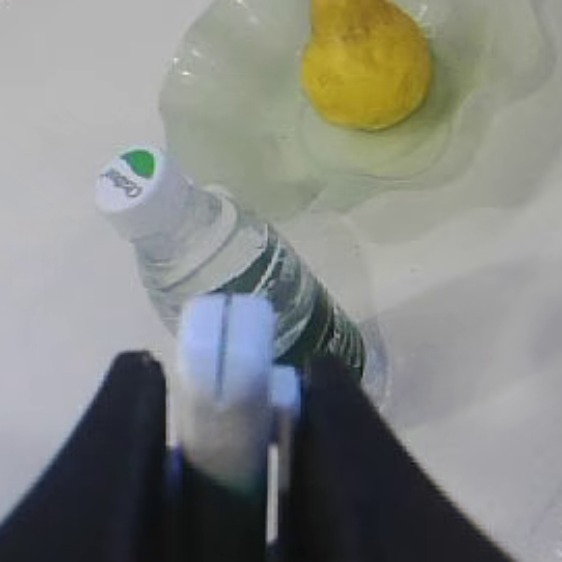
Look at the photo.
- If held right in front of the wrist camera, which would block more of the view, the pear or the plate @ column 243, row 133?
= the plate
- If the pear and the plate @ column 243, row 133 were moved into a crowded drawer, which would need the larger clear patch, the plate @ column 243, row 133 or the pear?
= the plate
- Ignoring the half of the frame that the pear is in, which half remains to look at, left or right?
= left
